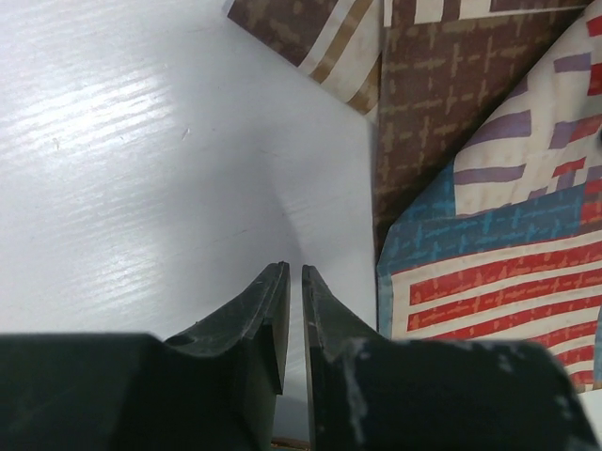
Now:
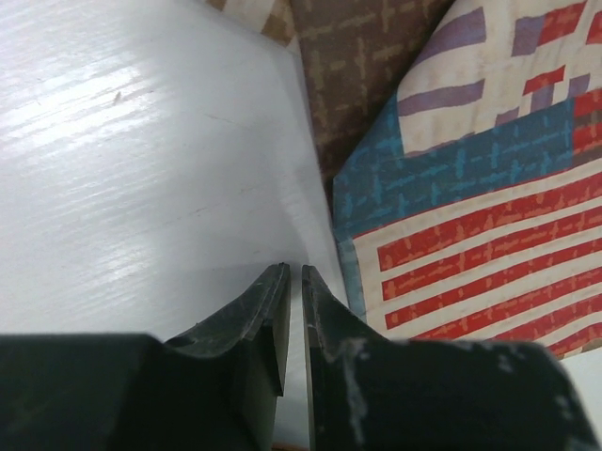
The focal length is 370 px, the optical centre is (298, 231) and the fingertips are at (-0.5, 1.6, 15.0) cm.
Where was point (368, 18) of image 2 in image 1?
[435, 102]
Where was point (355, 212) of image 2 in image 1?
[398, 253]
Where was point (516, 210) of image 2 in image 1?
[526, 265]
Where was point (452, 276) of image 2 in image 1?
[467, 316]
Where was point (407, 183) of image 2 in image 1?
[442, 233]
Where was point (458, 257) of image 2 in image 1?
[474, 300]
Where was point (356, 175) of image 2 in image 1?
[408, 224]
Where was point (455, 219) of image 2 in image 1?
[476, 267]
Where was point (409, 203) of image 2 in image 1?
[441, 249]
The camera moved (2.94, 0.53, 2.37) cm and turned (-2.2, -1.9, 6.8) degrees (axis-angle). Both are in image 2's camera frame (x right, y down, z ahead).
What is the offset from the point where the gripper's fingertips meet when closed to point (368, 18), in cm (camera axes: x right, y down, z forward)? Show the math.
Same point in image 1: (435, 102)
Lens distortion: small
With the camera's turn undone = (435, 102) rotated by (2.2, 1.9, -6.8) degrees = (434, 68)
Disparity in x = 434 - 368 = 66 px
Pixels from centre = 434 - 298 = 136 px
Depth = (focal length · move right - pixels from centre · move ahead) / disparity = (370 · 2.94 - 136 · 2.37) / 66 = (1087.8 - 322.32) / 66 = 765.48 / 66 = 11.6 cm
Right of the camera = (x - centre x) · depth / focal length = (368 - 298) · 11.6 / 370 = 2.2 cm
Down from the camera = (y - centre y) · depth / focal length = (18 - 231) · 11.6 / 370 = -6.7 cm
Offset = (right, down, depth) - fingertips = (2.2, -6.7, 11.6) - (-0.5, 1.6, 15.0) = (2.7, -8.3, -3.4) cm
Between the fingers? no
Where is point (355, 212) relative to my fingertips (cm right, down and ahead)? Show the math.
Same point in image 1: (398, 253)
Lens distortion: small
With the camera's turn undone = (398, 253) rotated by (2.2, 1.9, -6.8) degrees = (412, 226)
Disparity in x = 412 - 355 = 57 px
Pixels from centre = 412 - 298 = 114 px
Depth = (focal length · move right - pixels from centre · move ahead) / disparity = (370 · 2.94 - 114 · 2.37) / 57 = (1087.8 - 270.18) / 57 = 817.62 / 57 = 14.3 cm
Right of the camera = (x - centre x) · depth / focal length = (355 - 298) · 14.3 / 370 = 2.2 cm
Down from the camera = (y - centre y) · depth / focal length = (212 - 231) · 14.3 / 370 = -0.7 cm
Offset = (right, down, depth) - fingertips = (2.2, -0.7, 14.3) - (-0.5, 1.6, 15.0) = (2.7, -2.3, -0.7) cm
Between the fingers? no
